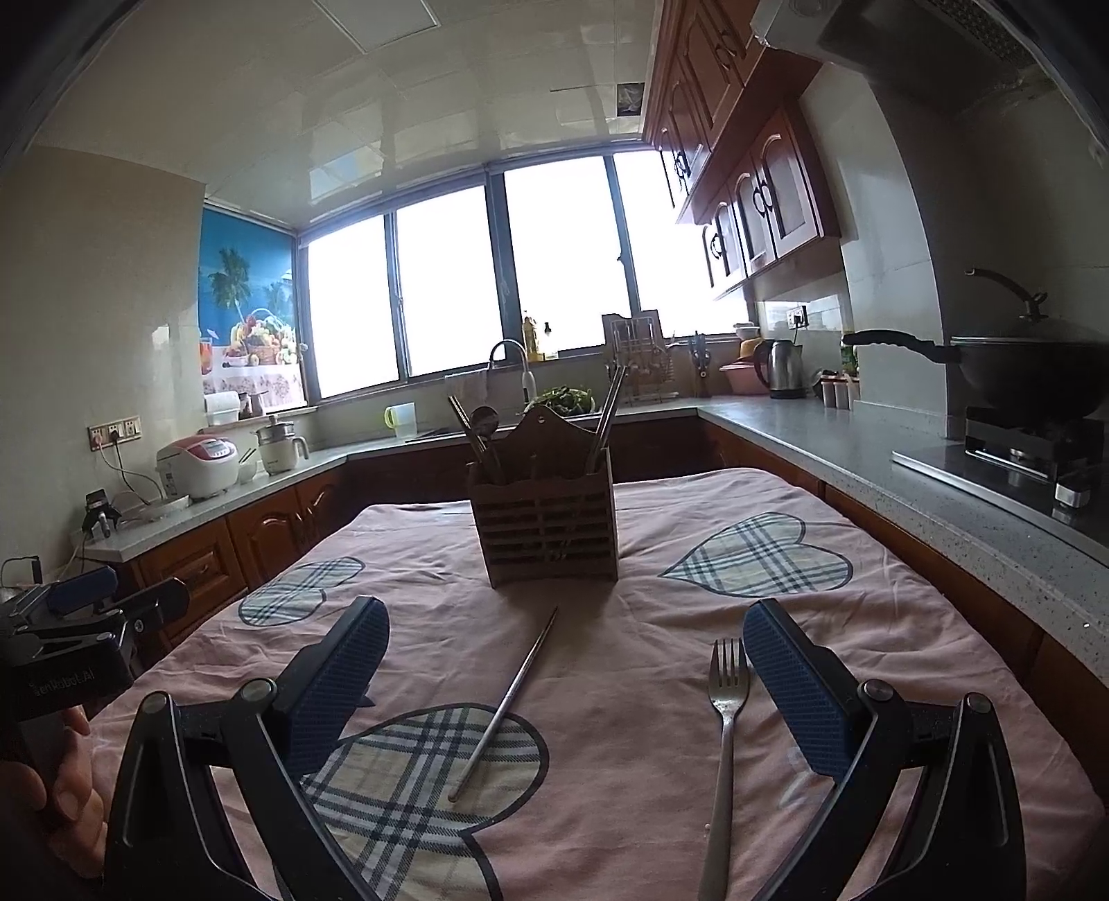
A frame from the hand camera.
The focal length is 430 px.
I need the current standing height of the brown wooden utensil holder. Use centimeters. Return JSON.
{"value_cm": 9.9}
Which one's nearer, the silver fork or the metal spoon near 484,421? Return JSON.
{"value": "silver fork"}
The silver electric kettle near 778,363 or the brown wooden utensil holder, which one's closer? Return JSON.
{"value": "brown wooden utensil holder"}
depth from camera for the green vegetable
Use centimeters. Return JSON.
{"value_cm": 173.7}
